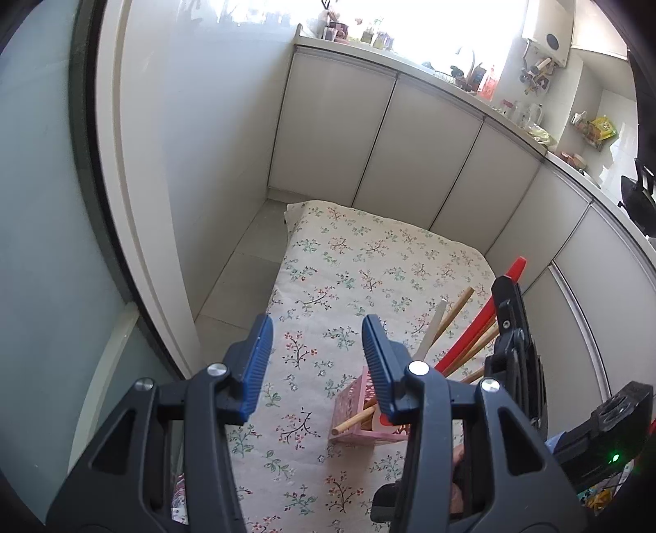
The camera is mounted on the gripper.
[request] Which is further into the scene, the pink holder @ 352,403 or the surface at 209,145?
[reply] The surface at 209,145
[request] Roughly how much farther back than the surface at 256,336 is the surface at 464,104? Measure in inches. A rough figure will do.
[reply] 24 in
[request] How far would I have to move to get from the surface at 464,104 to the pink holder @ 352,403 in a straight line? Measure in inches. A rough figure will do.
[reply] 41 in
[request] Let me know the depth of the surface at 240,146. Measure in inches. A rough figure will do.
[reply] 24 in
